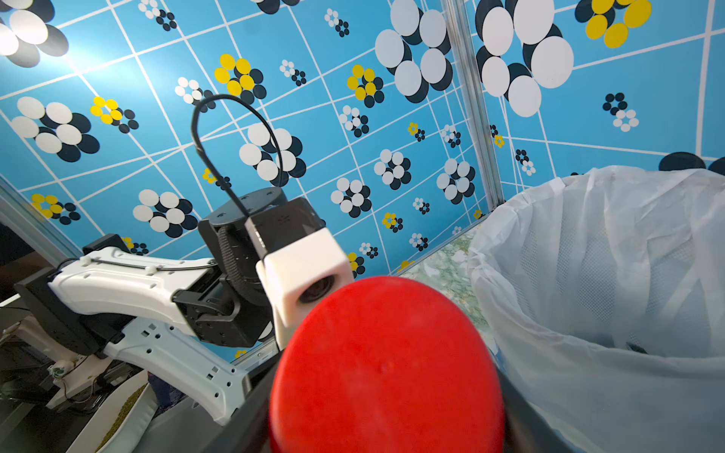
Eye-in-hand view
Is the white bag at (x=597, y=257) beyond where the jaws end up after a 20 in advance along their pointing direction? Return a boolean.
false
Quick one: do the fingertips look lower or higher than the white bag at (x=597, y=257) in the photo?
lower
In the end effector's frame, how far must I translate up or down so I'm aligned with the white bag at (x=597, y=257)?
down 3.9 in
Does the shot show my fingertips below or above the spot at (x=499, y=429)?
above
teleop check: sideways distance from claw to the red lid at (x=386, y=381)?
right 0.1 in
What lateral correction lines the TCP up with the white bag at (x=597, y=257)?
right 11.3 in
